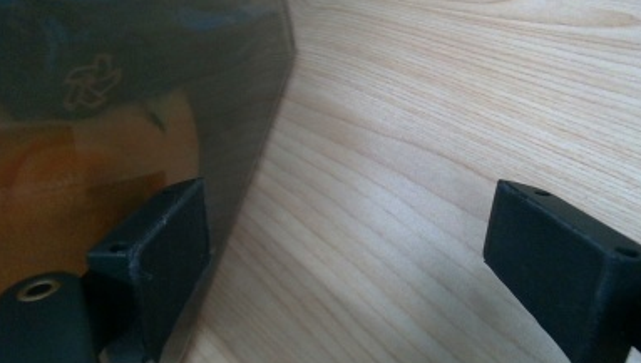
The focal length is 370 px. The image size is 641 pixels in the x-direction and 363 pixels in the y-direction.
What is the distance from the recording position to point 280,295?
12.4cm

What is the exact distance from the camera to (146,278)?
6.6 centimetres

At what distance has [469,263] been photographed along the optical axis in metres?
0.116

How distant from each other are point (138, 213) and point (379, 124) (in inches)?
4.06

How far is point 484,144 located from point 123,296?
125mm

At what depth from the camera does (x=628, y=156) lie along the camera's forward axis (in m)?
0.122

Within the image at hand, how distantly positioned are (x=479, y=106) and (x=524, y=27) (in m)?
0.049

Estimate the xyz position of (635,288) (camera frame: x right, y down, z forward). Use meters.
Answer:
(0.054, 0.018, 0.064)

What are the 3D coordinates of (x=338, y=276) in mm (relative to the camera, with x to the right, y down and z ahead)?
(6, 32, 123)

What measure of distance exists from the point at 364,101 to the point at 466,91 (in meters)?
0.042

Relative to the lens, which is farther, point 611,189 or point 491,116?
point 491,116

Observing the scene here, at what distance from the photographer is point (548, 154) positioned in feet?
0.423

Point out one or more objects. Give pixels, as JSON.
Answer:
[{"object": "box wall", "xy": [126, 92]}]

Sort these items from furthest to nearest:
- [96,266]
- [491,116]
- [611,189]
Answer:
[491,116] > [611,189] > [96,266]

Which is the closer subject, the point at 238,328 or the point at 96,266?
the point at 96,266

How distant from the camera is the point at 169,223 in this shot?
7.6cm

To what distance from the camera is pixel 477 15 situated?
0.173 m

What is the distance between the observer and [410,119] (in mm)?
150
